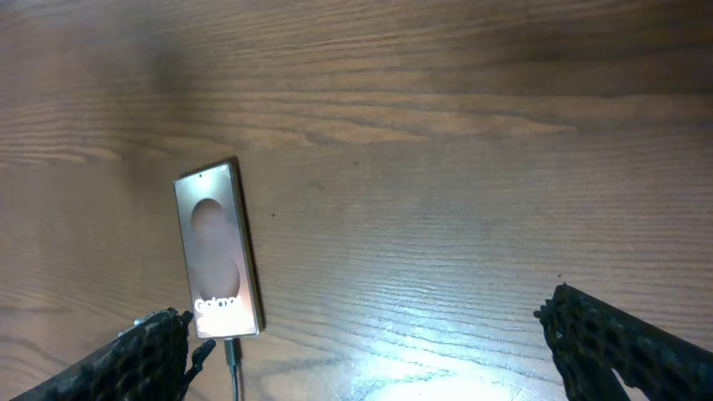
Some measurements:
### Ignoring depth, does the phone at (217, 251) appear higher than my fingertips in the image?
Yes.

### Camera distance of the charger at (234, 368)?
It's about 0.340 m away.

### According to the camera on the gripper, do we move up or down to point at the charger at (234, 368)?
Looks like down.

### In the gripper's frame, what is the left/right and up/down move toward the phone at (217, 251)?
Move 0.130 m to the left and 0.116 m down.

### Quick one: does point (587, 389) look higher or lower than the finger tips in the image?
Point (587, 389) is lower in the image.

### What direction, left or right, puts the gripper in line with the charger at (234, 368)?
My answer: left.

